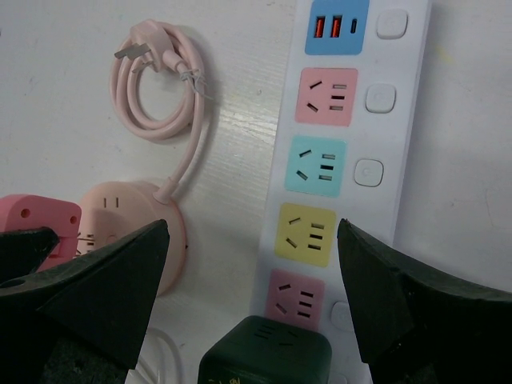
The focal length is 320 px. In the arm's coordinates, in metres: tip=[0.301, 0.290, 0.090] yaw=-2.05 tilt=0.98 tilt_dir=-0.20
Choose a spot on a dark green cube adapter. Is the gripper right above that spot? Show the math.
Dark green cube adapter: at (266, 351)
Spot straight below the gripper: (284, 223)
Error right in the image ≈ 0.004 m
Error up in the image ≈ -0.061 m
Image right, in the arm's axes = (cos(yaw), sin(yaw)) = (cos(-2.05), sin(-2.05)) = (-0.461, -0.887)
Image up, in the arm's axes = (-sin(yaw), cos(yaw)) = (0.887, -0.461)
Move = error right × image right + error up × image up = 0.004 × (-0.461, -0.887) + (-0.061) × (0.887, -0.461) = (-0.056, 0.025) m
New position = tip + move = (0.301, 0.290) + (-0.056, 0.025) = (0.245, 0.315) m
Length of the move = √((-0.056)² + 0.025²) = 0.061 m
Lined up (within 0.02 m)? 0.061 ≥ 0.02, so no
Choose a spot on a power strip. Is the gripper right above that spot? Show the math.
Power strip: at (356, 54)
Spot straight below the gripper: (284, 223)
Error right in the image ≈ 0.045 m
Error up in the image ≈ 0.099 m
Image right, in the arm's axes = (cos(yaw), sin(yaw)) = (cos(-2.05), sin(-2.05)) = (-0.461, -0.887)
Image up, in the arm's axes = (-sin(yaw), cos(yaw)) = (0.887, -0.461)
Move = error right × image right + error up × image up = 0.045 × (-0.461, -0.887) + 0.099 × (0.887, -0.461) = (0.067, -0.086) m
New position = tip + move = (0.301, 0.290) + (0.067, -0.086) = (0.368, 0.204) m
Length of the move = √(0.067² + (-0.086)²) = 0.109 m
Lined up (within 0.02 m)? 0.109 ≥ 0.02, so no
